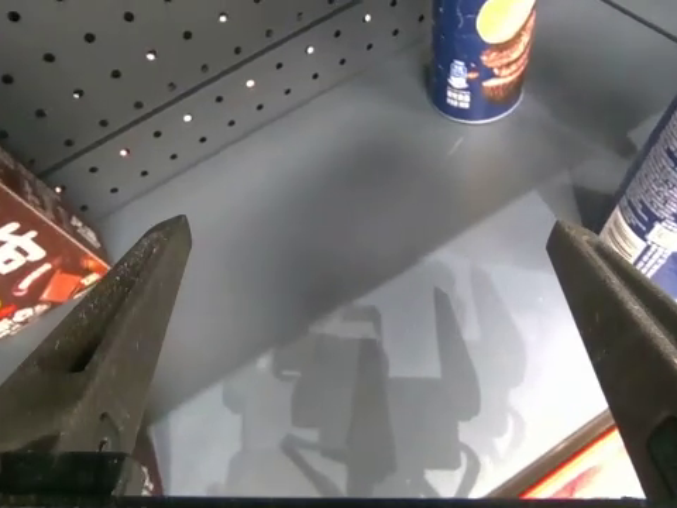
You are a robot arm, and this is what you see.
Tell me whether point (103,205) is closer to the camera than point (313,380).
A: Yes B: No
B
How far is point (223,481) away from point (464,188)?
A: 28.1 inches B: 8.7 inches C: 4.9 inches D: 15.7 inches
B
I'd like the distance from the camera to point (464,188).
A: 12.0 inches B: 17.5 inches C: 25.6 inches
A
Point (663,275) nearer to the lens than point (509,61)?
A: No B: Yes
B
